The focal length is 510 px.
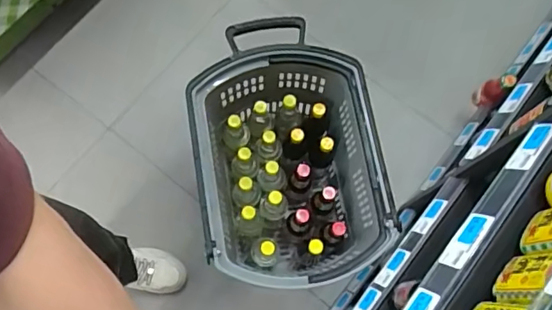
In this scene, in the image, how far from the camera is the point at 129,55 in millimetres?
1584

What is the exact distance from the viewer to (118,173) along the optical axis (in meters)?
1.502

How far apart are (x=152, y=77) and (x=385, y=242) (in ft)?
3.032

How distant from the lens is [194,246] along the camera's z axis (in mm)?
1411

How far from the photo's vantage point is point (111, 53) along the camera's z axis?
5.124 ft

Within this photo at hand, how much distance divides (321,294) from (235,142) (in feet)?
1.531

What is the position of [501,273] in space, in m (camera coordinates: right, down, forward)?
(0.257, 0.135, 0.583)

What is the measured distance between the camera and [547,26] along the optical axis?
1.383 metres

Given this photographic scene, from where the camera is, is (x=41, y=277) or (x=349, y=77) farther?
(x=349, y=77)

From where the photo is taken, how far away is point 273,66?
3.631 feet

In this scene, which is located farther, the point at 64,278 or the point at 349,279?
the point at 349,279

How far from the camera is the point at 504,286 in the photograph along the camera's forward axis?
0.568 metres

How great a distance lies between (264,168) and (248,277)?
0.261 metres

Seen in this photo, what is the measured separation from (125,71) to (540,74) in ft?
3.751

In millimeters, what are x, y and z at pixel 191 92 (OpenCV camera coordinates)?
(-177, -130, 1071)

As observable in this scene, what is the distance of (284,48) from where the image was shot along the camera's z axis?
3.550ft

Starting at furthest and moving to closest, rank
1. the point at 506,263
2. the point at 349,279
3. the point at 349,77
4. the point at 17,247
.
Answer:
the point at 349,279 → the point at 349,77 → the point at 506,263 → the point at 17,247

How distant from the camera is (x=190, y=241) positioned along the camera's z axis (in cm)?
141.7

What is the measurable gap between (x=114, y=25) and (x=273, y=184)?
74.9 cm

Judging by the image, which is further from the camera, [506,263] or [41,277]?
[506,263]

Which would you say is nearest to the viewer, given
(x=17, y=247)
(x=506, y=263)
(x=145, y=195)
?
(x=17, y=247)

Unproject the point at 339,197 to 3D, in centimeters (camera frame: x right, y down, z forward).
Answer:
(15.2, 10.3, 123.8)

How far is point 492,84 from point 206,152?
2.483ft
